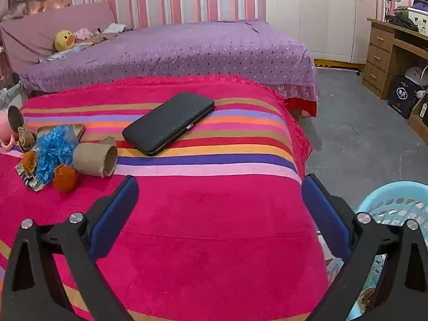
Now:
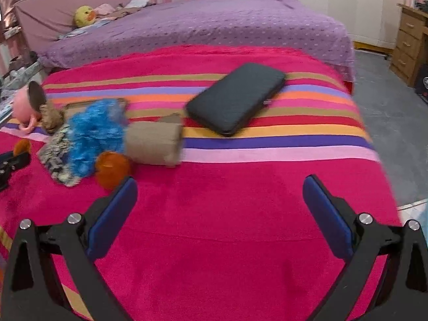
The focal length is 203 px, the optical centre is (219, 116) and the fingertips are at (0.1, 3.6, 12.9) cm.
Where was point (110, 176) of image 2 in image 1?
[61, 182]
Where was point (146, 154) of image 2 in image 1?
[87, 167]
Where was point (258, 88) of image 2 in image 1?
[183, 115]
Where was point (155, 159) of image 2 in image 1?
[93, 171]
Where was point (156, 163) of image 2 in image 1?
[95, 174]
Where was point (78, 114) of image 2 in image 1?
[43, 136]
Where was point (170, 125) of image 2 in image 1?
[106, 146]
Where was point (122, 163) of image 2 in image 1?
[71, 173]
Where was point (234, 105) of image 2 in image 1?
[159, 130]
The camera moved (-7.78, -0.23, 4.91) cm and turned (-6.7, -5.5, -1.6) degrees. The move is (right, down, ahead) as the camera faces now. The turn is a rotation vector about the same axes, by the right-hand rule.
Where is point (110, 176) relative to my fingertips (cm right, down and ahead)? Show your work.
In image 1: (61, 182)
Lens distortion: too large to triangulate
Depth ≈ 16.4 cm
Right of the camera ≈ -10.2 cm
Down from the camera ≈ 5.6 cm
Offset = (right, down, depth) - fingertips = (-10.2, 5.6, 16.4) - (0.1, 3.6, 12.9) = (-10.3, 2.0, 3.5) cm
Is that point where the fingertips would close? no
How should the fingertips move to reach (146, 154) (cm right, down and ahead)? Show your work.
In image 1: (87, 167)
Lens distortion: too large to triangulate
Depth ≈ 18.3 cm
Right of the camera ≈ -6.9 cm
Down from the camera ≈ 3.6 cm
Offset = (right, down, depth) - fingertips = (-6.9, 3.6, 18.3) - (0.1, 3.6, 12.9) = (-7.0, 0.0, 5.4) cm
Is that point where the fingertips would close? no
